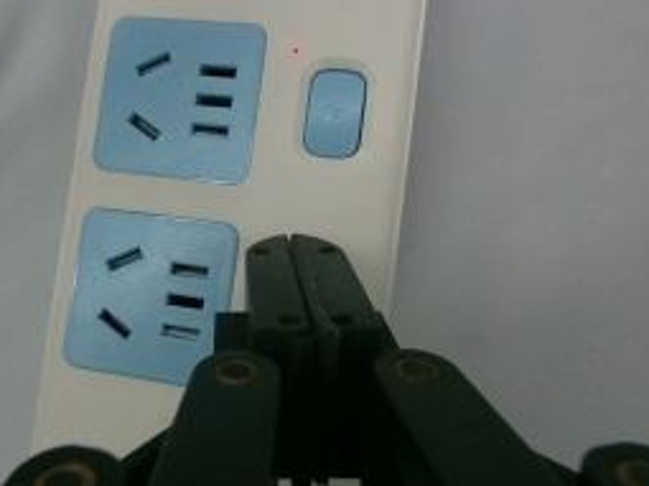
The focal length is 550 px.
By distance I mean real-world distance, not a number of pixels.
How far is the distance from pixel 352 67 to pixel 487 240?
0.181 feet

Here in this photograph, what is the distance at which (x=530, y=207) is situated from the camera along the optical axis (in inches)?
5.55

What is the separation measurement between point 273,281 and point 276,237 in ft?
0.093

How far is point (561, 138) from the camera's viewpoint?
0.142 meters

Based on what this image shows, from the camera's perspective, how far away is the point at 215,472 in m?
0.054

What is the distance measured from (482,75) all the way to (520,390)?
0.253 feet

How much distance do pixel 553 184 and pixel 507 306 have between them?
0.103 ft

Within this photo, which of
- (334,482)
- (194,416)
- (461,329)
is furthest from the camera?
(461,329)

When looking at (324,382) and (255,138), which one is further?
(255,138)

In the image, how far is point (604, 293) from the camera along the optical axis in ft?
0.456

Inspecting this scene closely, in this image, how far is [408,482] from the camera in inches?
2.50

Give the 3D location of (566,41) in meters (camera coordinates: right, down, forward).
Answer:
(0.058, -0.049, 0.144)

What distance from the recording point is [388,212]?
0.112 m

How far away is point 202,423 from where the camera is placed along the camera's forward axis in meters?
0.060

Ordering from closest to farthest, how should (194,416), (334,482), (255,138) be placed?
1. (194,416)
2. (334,482)
3. (255,138)

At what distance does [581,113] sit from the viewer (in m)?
0.143

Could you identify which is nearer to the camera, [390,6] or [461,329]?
[390,6]

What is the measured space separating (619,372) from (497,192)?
1.97 inches

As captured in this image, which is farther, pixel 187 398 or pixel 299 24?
pixel 299 24

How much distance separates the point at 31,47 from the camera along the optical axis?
146 mm

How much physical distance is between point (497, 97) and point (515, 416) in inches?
3.03

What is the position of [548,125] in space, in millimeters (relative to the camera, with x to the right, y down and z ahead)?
(53, -28, 142)

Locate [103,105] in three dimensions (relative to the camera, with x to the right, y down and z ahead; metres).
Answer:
(-0.048, -0.030, 0.114)
